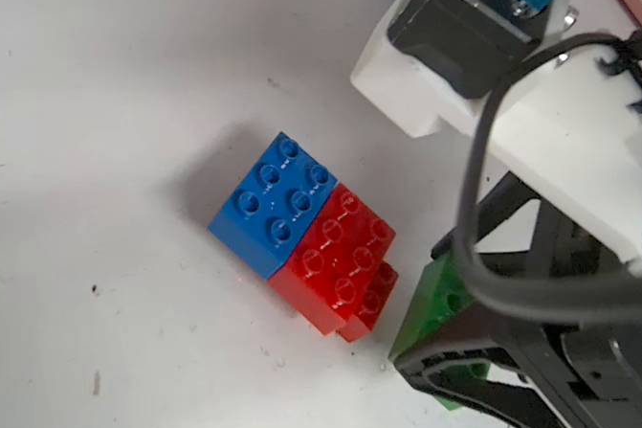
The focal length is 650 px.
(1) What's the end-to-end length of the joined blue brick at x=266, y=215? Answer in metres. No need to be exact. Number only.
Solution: 0.05
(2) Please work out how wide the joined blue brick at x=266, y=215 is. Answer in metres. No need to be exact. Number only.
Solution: 0.03
